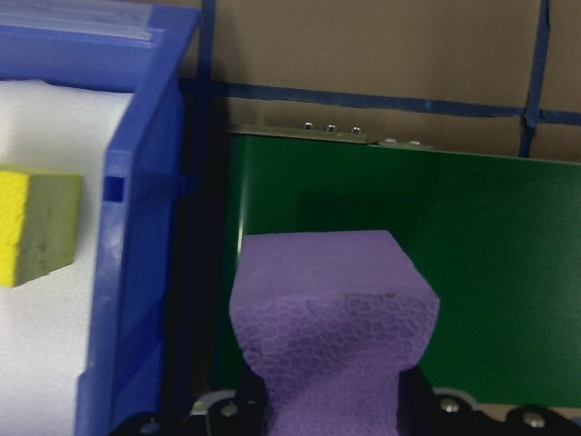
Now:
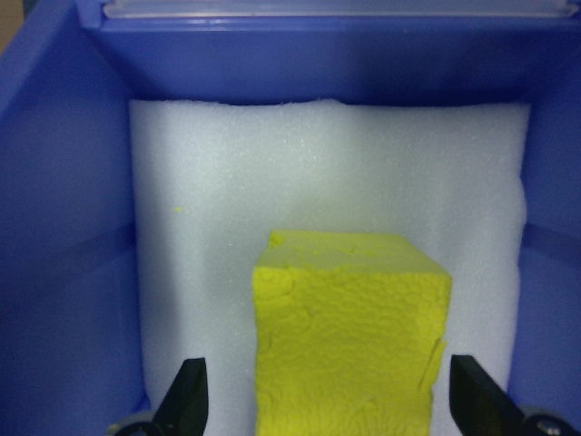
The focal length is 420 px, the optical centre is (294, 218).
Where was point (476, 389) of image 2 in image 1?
on the gripper
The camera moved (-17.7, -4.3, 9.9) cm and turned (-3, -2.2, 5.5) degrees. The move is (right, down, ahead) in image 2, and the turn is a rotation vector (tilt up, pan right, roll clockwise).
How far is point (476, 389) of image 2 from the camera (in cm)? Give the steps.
Same point in image 1: it moves with the camera, so can't triangulate
Estimated depth ~ 12.1 cm
